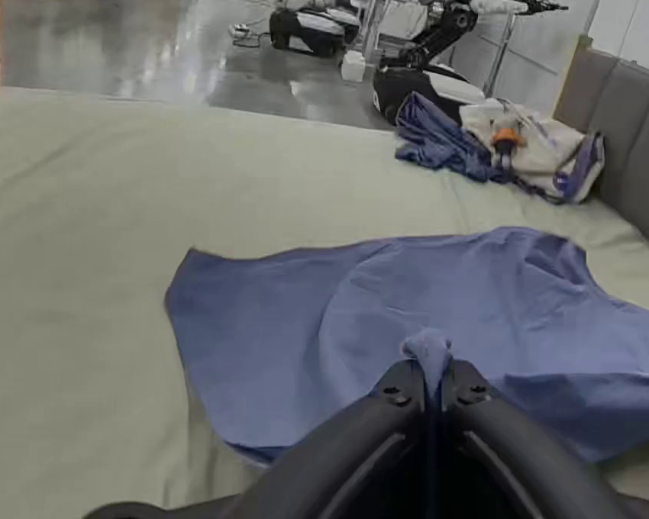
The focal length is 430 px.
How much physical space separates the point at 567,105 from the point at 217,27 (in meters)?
4.147

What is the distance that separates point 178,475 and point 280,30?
401.5 centimetres

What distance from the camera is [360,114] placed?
2603mm

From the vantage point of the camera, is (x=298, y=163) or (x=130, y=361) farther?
(x=298, y=163)

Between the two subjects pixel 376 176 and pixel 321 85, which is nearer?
pixel 376 176

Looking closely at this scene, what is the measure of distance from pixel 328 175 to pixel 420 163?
0.237 metres

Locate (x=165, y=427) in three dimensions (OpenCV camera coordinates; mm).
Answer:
(-133, 138, 332)

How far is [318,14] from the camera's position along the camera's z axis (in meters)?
3.703

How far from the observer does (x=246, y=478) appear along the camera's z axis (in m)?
0.311

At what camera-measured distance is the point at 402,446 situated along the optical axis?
0.281 feet

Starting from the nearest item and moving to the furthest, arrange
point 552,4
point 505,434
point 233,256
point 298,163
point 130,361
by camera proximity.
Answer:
point 505,434
point 130,361
point 233,256
point 298,163
point 552,4

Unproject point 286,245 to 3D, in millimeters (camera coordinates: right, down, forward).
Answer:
(-49, -17, 568)

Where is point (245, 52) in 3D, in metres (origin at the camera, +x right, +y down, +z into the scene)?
(-0.762, -1.761, 3.500)

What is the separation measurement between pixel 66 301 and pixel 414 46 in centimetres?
252.3

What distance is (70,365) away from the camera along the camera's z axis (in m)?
0.355

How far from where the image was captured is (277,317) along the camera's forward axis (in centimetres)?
43.4

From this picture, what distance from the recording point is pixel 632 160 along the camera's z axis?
0.779 metres

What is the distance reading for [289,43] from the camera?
3762 mm

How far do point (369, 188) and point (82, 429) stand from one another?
0.585m

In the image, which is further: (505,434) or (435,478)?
(435,478)

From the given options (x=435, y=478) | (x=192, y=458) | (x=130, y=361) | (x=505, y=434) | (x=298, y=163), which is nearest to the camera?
(x=505, y=434)

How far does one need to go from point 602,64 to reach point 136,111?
1.105 meters

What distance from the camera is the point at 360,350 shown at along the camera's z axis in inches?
15.82
